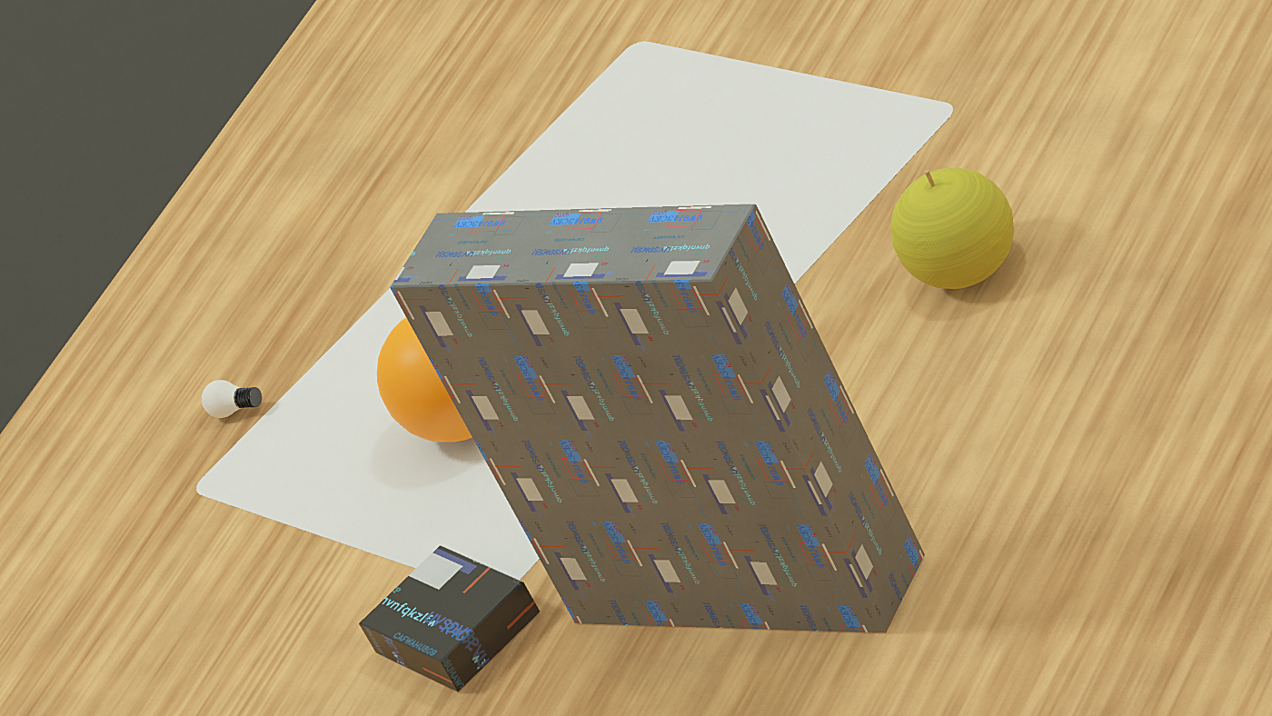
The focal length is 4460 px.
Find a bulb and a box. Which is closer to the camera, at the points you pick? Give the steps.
Bulb: at (228, 398), depth ≈ 257.7 cm
Box: at (449, 618), depth ≈ 232.7 cm
Compare the depths: 232.7 < 257.7
Closer: box
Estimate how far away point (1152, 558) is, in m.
2.186
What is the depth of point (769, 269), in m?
2.129
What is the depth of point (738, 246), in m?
2.105
